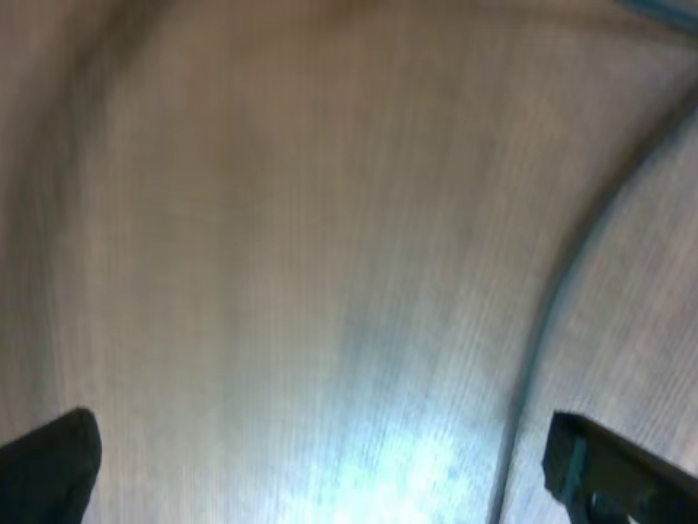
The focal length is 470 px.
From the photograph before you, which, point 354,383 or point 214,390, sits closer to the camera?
point 354,383

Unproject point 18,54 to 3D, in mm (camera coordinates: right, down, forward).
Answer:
(-145, -91, 198)

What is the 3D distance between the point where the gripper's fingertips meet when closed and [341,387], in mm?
97

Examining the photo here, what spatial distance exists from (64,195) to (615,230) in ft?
0.74

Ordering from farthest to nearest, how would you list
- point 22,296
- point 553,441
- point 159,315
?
point 22,296, point 159,315, point 553,441

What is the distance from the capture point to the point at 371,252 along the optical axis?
6.63 inches

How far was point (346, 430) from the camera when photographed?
0.644ft

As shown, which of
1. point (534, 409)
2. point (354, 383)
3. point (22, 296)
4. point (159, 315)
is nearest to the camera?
point (534, 409)

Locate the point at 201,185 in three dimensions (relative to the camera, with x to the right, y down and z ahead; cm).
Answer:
(-5.9, -3.0, 18.5)

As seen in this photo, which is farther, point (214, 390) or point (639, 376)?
point (214, 390)

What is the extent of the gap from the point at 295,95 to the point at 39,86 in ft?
0.41

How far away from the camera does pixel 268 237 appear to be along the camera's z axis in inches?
7.15

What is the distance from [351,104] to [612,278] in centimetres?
9.8

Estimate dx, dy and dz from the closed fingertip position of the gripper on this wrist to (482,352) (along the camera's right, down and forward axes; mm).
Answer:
(50, -3, 70)

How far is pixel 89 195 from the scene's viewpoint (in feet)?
0.68

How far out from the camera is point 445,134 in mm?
148

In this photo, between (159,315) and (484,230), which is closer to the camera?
(484,230)

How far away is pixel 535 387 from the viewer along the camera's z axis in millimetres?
162

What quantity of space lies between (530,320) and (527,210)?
1.44 inches

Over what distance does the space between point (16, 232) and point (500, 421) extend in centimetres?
24.5

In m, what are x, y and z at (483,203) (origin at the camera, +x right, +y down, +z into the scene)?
(0.042, -0.019, 0.150)

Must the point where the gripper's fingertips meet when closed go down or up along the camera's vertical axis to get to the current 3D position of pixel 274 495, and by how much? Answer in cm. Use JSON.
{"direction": "down", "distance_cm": 7.7}

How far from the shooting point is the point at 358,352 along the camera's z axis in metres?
0.18

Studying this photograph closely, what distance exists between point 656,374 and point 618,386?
0.01m

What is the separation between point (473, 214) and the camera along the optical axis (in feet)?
0.50

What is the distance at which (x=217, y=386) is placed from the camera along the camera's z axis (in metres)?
0.21

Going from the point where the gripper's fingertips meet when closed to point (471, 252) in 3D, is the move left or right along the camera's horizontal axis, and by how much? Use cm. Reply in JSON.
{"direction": "right", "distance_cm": 4.4}
